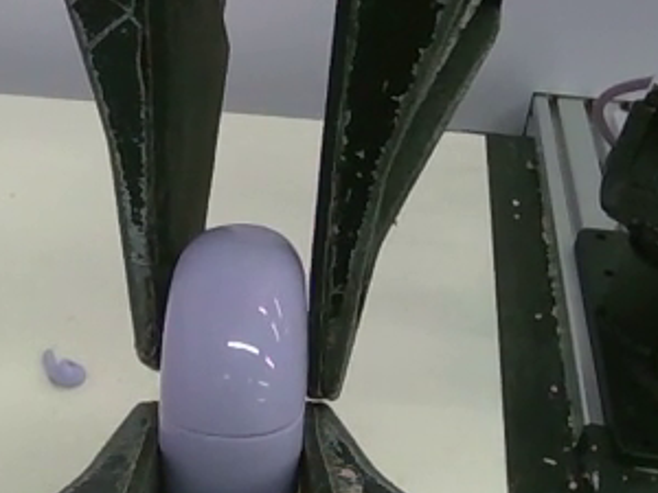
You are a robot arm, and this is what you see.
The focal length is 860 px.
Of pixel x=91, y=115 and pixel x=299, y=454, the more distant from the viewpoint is pixel x=91, y=115.
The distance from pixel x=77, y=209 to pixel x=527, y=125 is 40.1 centimeters.
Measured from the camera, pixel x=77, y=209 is 59.3 centimeters away.
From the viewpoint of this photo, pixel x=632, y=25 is 73.1 centimeters away.
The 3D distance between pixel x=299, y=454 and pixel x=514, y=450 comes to 36.0 centimeters.
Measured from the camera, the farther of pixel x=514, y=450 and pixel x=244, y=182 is pixel x=244, y=182.
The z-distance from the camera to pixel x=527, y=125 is 77.6 centimeters.
